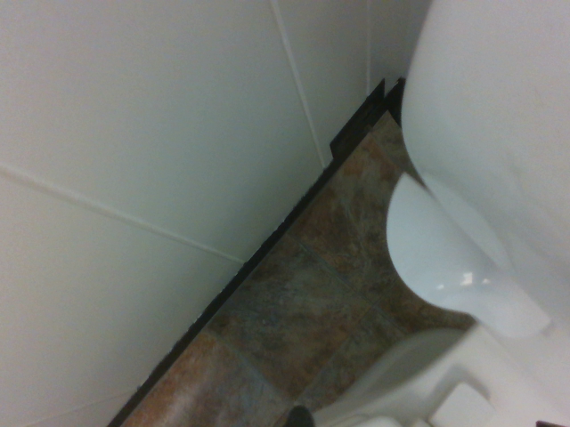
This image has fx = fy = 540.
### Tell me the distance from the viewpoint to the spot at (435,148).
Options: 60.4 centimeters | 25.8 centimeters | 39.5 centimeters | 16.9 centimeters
16.9 centimeters

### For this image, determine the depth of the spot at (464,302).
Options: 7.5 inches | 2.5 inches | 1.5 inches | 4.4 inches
7.5 inches

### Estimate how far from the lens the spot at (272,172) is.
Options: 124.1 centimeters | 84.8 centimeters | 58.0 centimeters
58.0 centimeters

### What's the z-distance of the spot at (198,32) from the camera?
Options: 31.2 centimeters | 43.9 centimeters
31.2 centimeters

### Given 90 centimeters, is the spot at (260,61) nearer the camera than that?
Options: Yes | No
Yes

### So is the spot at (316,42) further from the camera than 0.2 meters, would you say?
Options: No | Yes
Yes

